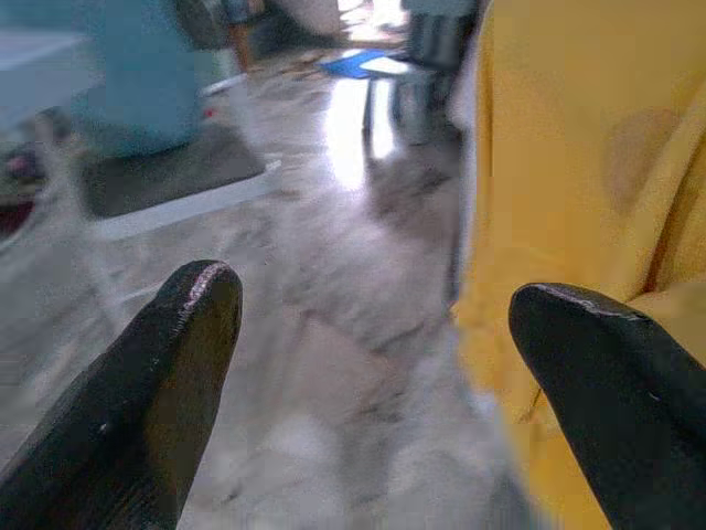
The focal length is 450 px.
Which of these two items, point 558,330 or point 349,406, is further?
point 349,406

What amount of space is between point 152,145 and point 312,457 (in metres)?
0.711

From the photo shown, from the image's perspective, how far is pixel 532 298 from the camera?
0.097 metres

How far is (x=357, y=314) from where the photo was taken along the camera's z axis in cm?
110.8

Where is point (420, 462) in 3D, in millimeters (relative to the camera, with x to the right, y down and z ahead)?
(124, 373, 845)

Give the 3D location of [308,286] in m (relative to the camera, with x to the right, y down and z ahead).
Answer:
(-0.124, 0.057, 1.182)

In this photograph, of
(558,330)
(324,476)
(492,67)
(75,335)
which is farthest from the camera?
(75,335)

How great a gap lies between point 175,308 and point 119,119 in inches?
38.23

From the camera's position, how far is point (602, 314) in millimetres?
77

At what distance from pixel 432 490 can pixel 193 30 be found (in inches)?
40.88

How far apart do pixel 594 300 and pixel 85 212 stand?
889mm

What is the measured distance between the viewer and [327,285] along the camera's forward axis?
1185 millimetres

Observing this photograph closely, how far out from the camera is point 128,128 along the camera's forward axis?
2.964ft

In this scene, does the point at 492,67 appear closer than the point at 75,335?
Yes

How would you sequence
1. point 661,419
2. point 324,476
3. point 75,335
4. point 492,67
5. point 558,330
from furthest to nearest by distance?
point 75,335 → point 324,476 → point 492,67 → point 558,330 → point 661,419

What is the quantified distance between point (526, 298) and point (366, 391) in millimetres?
881

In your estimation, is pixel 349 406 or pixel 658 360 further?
pixel 349 406

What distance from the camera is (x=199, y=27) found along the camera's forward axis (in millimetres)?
950

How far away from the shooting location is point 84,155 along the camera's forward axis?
0.931m

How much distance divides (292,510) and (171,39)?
3.014ft

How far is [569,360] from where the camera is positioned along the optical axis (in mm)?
83

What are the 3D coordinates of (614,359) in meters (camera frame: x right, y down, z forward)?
(0.041, 0.015, 0.071)

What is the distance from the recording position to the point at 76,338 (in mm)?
1060
